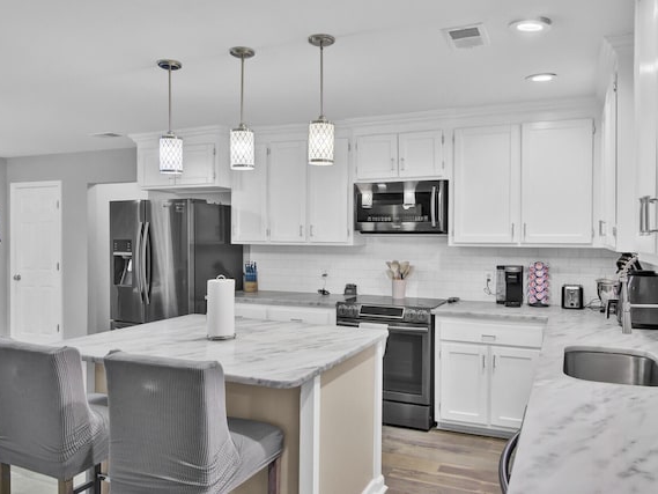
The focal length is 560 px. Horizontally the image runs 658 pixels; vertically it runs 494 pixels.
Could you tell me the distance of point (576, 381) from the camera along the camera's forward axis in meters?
2.05

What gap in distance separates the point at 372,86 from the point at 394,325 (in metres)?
1.73

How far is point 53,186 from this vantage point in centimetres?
675

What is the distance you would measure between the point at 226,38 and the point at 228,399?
5.66ft

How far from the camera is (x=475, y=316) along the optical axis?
12.9 feet

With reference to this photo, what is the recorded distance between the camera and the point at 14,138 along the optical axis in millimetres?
5684

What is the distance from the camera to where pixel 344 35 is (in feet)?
8.84

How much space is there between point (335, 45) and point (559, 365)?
6.09 ft

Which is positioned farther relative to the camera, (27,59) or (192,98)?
(192,98)

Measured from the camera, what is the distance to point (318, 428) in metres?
2.29

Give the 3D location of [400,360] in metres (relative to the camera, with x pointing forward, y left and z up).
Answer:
(4.17, -0.54, -0.85)

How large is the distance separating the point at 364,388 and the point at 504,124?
2320mm

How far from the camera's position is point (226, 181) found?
200 inches

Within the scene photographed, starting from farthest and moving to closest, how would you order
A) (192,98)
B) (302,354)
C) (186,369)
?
(192,98) → (302,354) → (186,369)

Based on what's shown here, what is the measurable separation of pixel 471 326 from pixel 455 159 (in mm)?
1274

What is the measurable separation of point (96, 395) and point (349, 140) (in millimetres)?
2853

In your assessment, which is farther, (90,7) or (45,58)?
(45,58)

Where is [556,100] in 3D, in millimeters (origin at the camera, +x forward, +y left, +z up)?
(3888, -1598, 1030)

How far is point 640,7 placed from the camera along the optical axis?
1670 millimetres

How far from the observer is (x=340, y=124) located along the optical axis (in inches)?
184

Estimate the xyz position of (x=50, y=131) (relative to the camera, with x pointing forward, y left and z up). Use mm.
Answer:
(5306, 2598, 1079)

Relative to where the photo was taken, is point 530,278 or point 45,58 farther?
point 530,278

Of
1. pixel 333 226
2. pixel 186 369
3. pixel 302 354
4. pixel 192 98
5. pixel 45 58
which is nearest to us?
pixel 186 369
